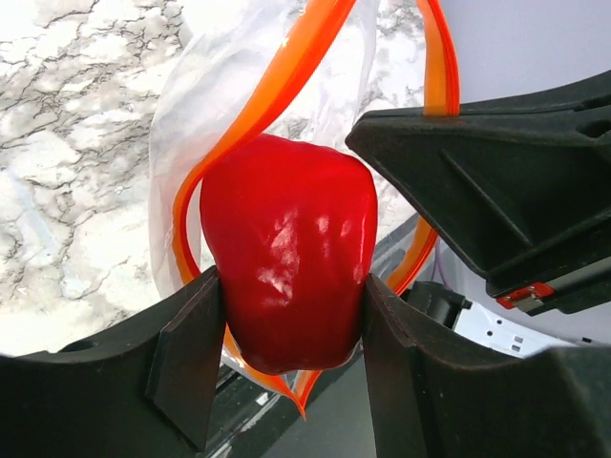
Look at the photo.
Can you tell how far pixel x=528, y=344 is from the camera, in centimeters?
About 41.8 cm
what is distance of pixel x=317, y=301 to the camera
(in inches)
About 5.1 in
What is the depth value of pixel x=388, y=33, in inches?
About 20.2 in
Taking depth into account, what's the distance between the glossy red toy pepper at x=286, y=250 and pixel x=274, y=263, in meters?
About 0.006 m
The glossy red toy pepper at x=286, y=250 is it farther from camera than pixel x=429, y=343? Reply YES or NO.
YES
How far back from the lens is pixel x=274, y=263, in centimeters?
About 12.7 cm
